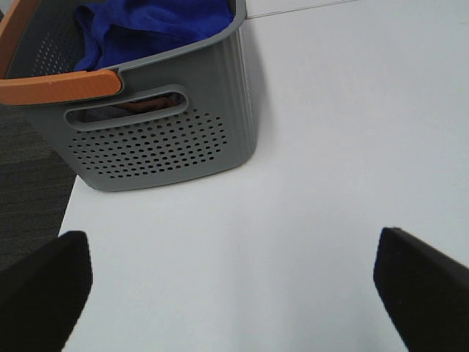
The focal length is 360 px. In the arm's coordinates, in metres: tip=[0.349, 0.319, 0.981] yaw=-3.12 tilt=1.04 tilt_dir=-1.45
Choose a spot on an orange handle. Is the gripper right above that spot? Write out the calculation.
Orange handle: pixel (59, 88)
Spot straight below the gripper: below the picture
Gap right in the picture ≈ -0.160 m
Gap up in the picture ≈ 0.191 m
Picture right, in the arm's axes = (cos(yaw), sin(yaw)) = (cos(-3.12), sin(-3.12)) = (-1.000, -0.022)
Picture up, in the arm's axes = (-sin(yaw), cos(yaw)) = (0.022, -1.000)
Move = gap right × picture right + gap up × picture up = -0.160 × (-1.000, -0.022) + 0.191 × (0.022, -1.000) = (0.164, -0.187) m
New position = tip + move = (0.349, 0.319) + (0.164, -0.187) = (0.513, 0.132) m
Length of the move = √(0.164² + (-0.187)²) = 0.249 m
Lined up (within 0.02 m)? 0.249 ≥ 0.02, so no
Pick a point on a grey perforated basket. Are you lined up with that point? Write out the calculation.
Grey perforated basket: pixel (157, 147)
Spot straight below the gripper: below the picture
Gap right in the picture ≈ -0.110 m
Gap up in the picture ≈ 0.208 m
Picture right, in the arm's axes = (cos(yaw), sin(yaw)) = (cos(-3.12), sin(-3.12)) = (-1.000, -0.022)
Picture up, in the arm's axes = (-sin(yaw), cos(yaw)) = (0.022, -1.000)
Move = gap right × picture right + gap up × picture up = -0.110 × (-1.000, -0.022) + 0.208 × (0.022, -1.000) = (0.115, -0.206) m
New position = tip + move = (0.349, 0.319) + (0.115, -0.206) = (0.464, 0.113) m
Length of the move = √(0.115² + (-0.206)²) = 0.236 m
Lined up (within 0.02 m)? 0.236 ≥ 0.02, so no
